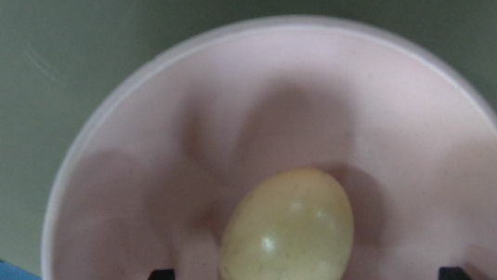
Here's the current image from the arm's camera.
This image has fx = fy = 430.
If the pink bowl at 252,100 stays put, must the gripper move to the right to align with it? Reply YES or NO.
NO
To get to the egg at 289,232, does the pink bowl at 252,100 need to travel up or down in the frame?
down
